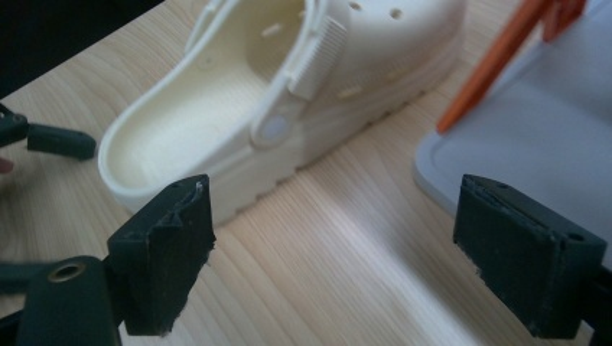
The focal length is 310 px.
> How far is the surface at [175, 59] beyond the surface at [233, 41] as seen from the camera?
[A] 48 millimetres
[B] 165 millimetres
[C] 89 millimetres
C
> Straight-line distance, the orange leg at [498, 65] to the surface at [565, 54]?
[A] 82 millimetres
[B] 162 millimetres
[C] 115 millimetres
[D] 59 millimetres
A
> Can you see whether the surface at [565, 54] or the surface at [240, 293] is farther from the camera?
[A] the surface at [565, 54]
[B] the surface at [240, 293]
A
> Where along the depth axis is the surface at [201, 172], counting from the camera?
[A] 433 millimetres
[B] 265 millimetres
[C] 163 millimetres
C
> delta depth the surface at [237, 274] vs the surface at [487, 268]?
[A] 224 millimetres
[B] 104 millimetres
[C] 48 millimetres
[D] 22 millimetres
B
> dist the surface at [175, 59] to the surface at [233, 41]?
[A] 65 millimetres
[B] 117 millimetres
B
